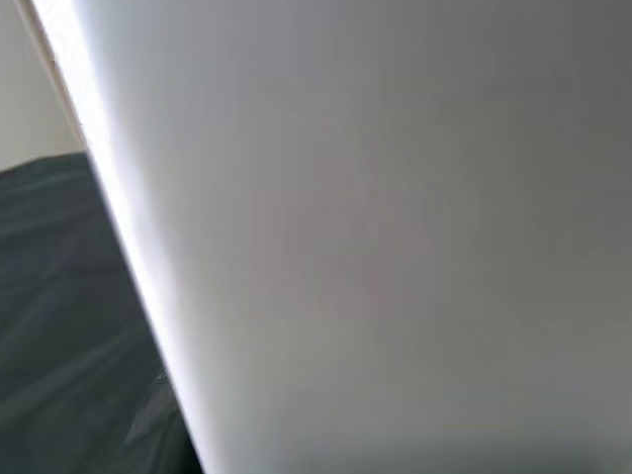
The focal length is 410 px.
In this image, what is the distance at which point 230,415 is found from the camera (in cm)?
6.4

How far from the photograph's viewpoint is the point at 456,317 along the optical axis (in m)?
0.064

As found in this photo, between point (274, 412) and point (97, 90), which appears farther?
point (274, 412)

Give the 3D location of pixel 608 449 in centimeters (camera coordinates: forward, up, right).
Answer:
(6.9, -3.6, 4.9)

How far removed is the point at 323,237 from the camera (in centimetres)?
6.3

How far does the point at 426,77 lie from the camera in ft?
0.163

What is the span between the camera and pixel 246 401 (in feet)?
0.208

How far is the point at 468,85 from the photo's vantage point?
48mm

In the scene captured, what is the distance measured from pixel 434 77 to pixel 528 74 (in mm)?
11

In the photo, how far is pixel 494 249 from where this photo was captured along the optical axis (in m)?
0.058

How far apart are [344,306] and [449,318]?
1.7cm

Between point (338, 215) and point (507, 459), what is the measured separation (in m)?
0.059

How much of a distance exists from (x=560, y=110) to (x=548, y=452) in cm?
6.5

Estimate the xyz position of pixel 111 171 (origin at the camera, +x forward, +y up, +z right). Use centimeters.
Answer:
(5.1, 0.8, -2.6)

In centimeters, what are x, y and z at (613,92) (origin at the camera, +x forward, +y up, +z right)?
(3.8, 1.4, 2.8)

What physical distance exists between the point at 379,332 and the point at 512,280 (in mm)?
24

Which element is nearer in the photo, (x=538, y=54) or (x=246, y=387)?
(x=538, y=54)

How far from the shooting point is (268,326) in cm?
6.3

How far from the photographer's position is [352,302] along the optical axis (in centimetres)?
6.8

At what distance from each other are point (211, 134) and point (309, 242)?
23mm
